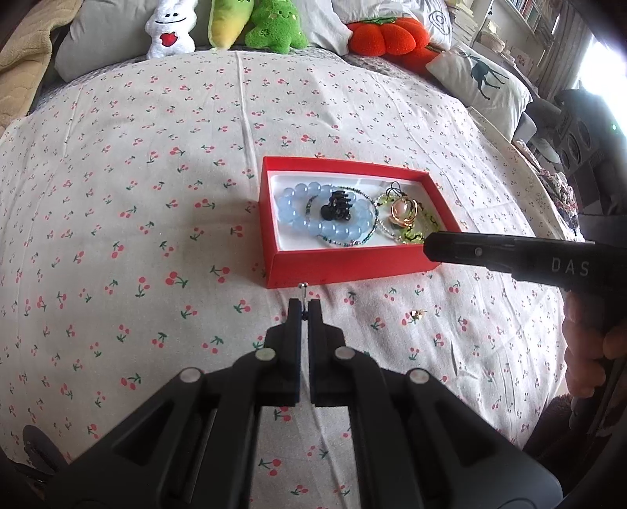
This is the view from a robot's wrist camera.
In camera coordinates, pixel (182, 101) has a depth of 27 cm.
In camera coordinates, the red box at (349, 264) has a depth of 17 cm.
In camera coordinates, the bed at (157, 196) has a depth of 20 cm.
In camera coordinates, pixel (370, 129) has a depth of 34 cm.
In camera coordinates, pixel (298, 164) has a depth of 20 cm.
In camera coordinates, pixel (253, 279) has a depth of 18 cm.
